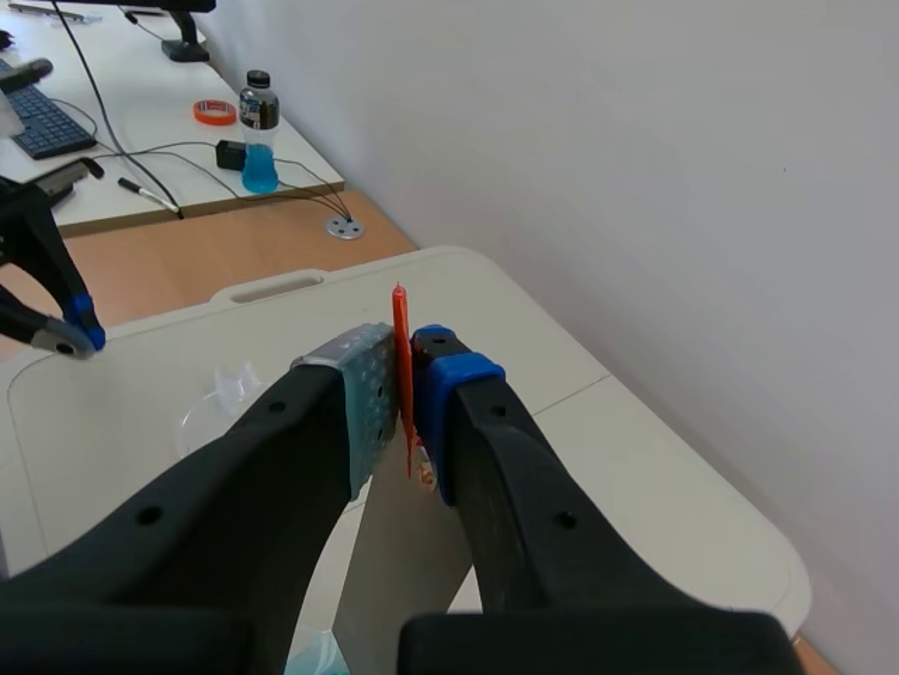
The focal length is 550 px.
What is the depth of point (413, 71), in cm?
91.8
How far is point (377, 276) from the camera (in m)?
0.66
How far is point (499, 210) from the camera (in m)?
0.87
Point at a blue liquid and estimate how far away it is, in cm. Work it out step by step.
Position in the image: (260, 176)
Opposite edges: (259, 145), (259, 193)
Size in the image = 193 - 145 = 48 px
Physical size ≈ 9.0 cm
Distance = focal length · physical size / size in the image = 550 · 9.0 / 48 = 103.1 cm
